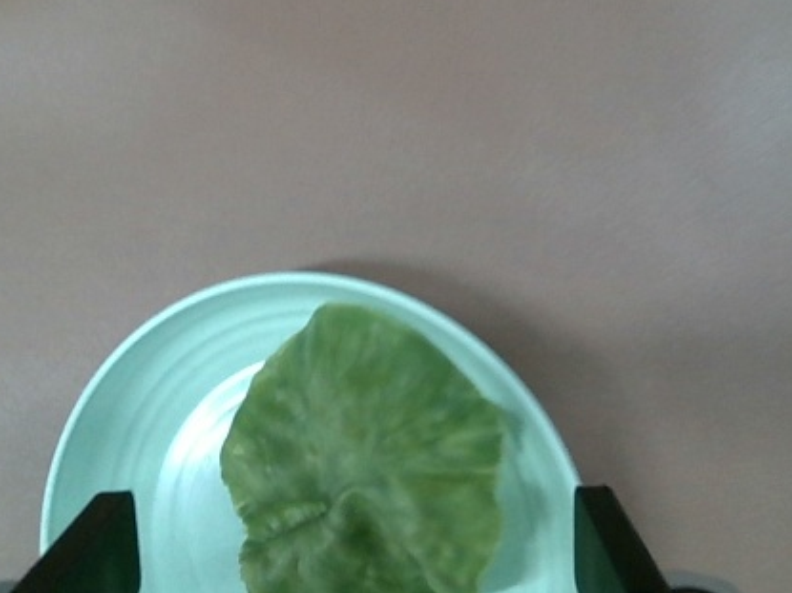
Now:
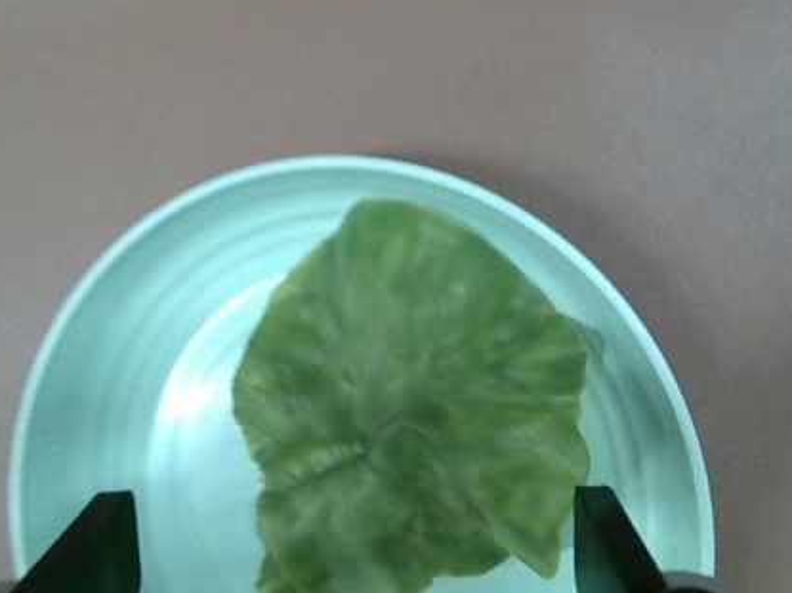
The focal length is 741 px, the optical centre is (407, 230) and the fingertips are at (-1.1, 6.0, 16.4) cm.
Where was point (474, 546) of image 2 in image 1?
[416, 589]
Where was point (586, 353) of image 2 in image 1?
[503, 434]
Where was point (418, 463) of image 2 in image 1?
[368, 521]
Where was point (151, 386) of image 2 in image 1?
[156, 451]
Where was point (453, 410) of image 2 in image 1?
[394, 480]
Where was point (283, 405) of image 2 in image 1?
[261, 471]
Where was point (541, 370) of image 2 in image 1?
[465, 448]
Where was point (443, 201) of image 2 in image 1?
[389, 308]
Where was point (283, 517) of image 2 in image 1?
[260, 564]
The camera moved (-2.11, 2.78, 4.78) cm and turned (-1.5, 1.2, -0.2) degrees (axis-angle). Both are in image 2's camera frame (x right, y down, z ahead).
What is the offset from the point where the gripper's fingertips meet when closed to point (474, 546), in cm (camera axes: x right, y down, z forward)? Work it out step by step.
Same point in image 1: (416, 589)
Lens distortion: small
With the camera's turn undone = (416, 589) rotated by (1.5, -1.2, 0.2) degrees = (399, 565)
Parallax in x = 399 - 474 = -75 px
Pixels from centre = 399 - 407 = -8 px
Depth = (focal length * move right - pixels from centre * move ahead) / parallax = (741 * (-2.11) - (-8) * 4.78) / (-75) = (-1563.51 - (-38.24)) / (-75) = -1525.27 / (-75) = 20.3 cm
Right of the camera = (x - centre x) * depth / focal length = (474 - 407) * 20.3 / 741 = 1.8 cm
Down from the camera = (y - centre y) * depth / focal length = (546 - 230) * 20.3 / 741 = 8.7 cm
Offset = (right, down, depth) - fingertips = (1.8, 8.7, 20.3) - (-1.1, 6.0, 16.4) = (2.9, 2.7, 3.9) cm
Between the fingers? no
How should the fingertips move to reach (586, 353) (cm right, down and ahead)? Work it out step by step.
Same point in image 1: (503, 434)
Lens distortion: small
With the camera's turn undone = (503, 434) rotated by (1.5, -1.2, 0.2) degrees = (486, 413)
Parallax in x = 486 - 586 = -100 px
Pixels from centre = 486 - 407 = 79 px
Depth = (focal length * move right - pixels from centre * move ahead) / parallax = (741 * (-2.11) - 79 * 4.78) / (-100) = (-1563.51 - 377.62) / (-100) = -1941.13 / (-100) = 19.4 cm
Right of the camera = (x - centre x) * depth / focal length = (586 - 407) * 19.4 / 741 = 4.7 cm
Down from the camera = (y - centre y) * depth / focal length = (353 - 230) * 19.4 / 741 = 3.2 cm
Offset = (right, down, depth) - fingertips = (4.7, 3.2, 19.4) - (-1.1, 6.0, 16.4) = (5.8, -2.8, 3.0) cm
Between the fingers? no
